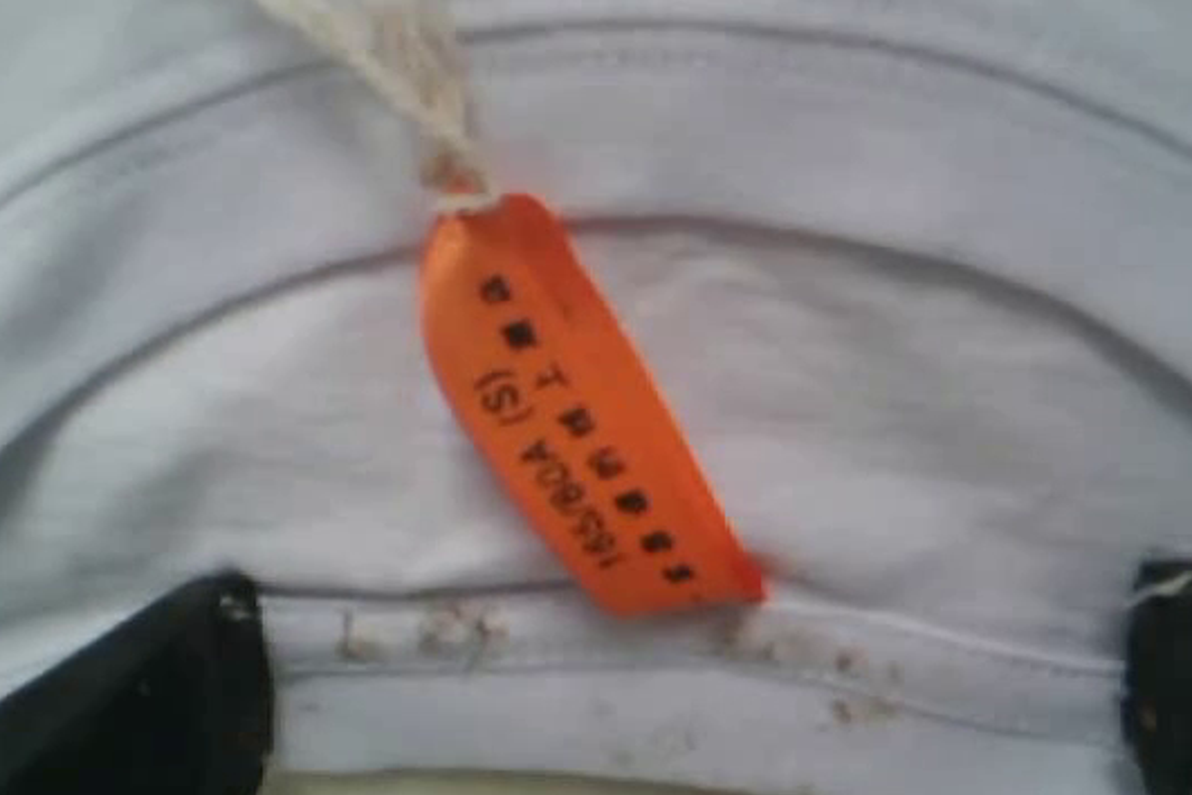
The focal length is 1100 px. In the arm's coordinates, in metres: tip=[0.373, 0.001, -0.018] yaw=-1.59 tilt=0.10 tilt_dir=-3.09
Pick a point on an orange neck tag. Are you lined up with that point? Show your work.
Orange neck tag: pixel (546, 385)
Spot straight below the gripper: (699, 646)
Gap right in the image ≈ -0.014 m
Gap up in the image ≈ 0.037 m
Image right, in the arm's axes = (cos(yaw), sin(yaw)) = (cos(-1.59), sin(-1.59)) = (-0.019, -1.000)
Image up, in the arm's axes = (-sin(yaw), cos(yaw)) = (1.000, -0.019)
Move = gap right · image right + gap up · image up = -0.014 · (-0.019, -1.000) + 0.037 · (1.000, -0.019) = (0.037, 0.013) m
Goal = tip + move = (0.373, 0.001) + (0.037, 0.013) = (0.410, 0.014) m
Length of the move = √(0.037² + 0.013²) = 0.039 m
Lined up (within 0.02 m)? 0.039 ≥ 0.02, so no
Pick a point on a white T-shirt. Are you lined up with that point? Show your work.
White T-shirt: pixel (982, 189)
Spot straight below the gripper: (699, 646)
Gap right in the image ≈ 0.026 m
Gap up in the image ≈ 0.051 m
Image right, in the arm's axes = (cos(yaw), sin(yaw)) = (cos(-1.59), sin(-1.59)) = (-0.019, -1.000)
Image up, in the arm's axes = (-sin(yaw), cos(yaw)) = (1.000, -0.019)
Move = gap right · image right + gap up · image up = 0.026 · (-0.019, -1.000) + 0.051 · (1.000, -0.019) = (0.051, -0.027) m
Goal = tip + move = (0.373, 0.001) + (0.051, -0.027) = (0.424, -0.026) m
Length of the move = √(0.051² + (-0.027)²) = 0.058 m
Lined up (within 0.02 m)? 0.058 ≥ 0.02, so no
